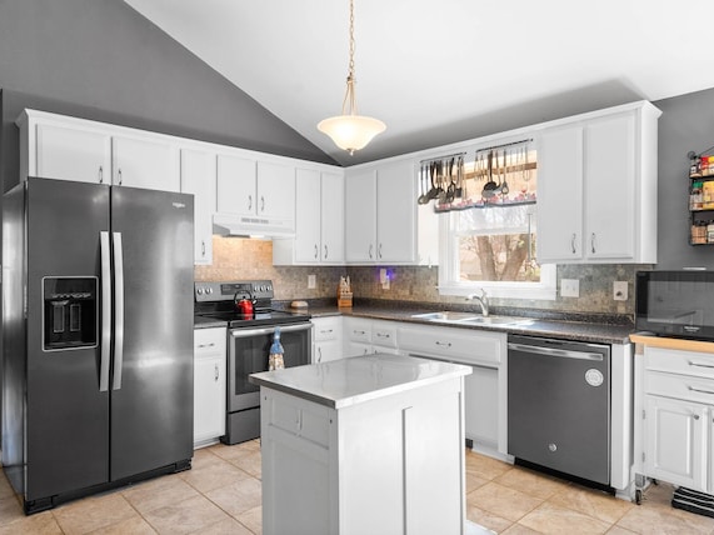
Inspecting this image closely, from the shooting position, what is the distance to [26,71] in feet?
10.8

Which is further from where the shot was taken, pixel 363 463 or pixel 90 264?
pixel 90 264

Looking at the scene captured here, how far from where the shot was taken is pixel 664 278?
9.21 ft

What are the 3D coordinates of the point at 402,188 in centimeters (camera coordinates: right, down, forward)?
(39, -69, 437)

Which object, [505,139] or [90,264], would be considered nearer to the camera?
[90,264]

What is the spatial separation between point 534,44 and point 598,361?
1.92m

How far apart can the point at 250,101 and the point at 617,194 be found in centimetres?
305

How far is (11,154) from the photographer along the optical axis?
3285 mm

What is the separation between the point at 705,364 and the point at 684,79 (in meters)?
1.68

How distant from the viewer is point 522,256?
3.99m

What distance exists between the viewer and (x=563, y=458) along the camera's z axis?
3033 mm

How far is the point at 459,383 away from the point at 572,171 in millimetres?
1897

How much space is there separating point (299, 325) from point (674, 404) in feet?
8.26

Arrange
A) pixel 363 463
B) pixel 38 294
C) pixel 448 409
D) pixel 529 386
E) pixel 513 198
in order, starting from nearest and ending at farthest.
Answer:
pixel 363 463, pixel 448 409, pixel 38 294, pixel 529 386, pixel 513 198

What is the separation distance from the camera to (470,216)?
428 cm

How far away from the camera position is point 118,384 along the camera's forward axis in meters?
2.90

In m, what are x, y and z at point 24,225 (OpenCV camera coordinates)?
(-1.78, -0.22, 2.64)

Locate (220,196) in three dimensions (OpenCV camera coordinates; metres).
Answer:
(-1.08, -0.56, 3.97)

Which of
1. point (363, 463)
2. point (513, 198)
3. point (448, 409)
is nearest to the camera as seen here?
point (363, 463)

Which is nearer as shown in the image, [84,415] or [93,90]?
[84,415]

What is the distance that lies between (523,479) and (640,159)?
81.3 inches

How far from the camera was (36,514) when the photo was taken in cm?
266

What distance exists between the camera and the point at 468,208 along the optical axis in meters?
4.03
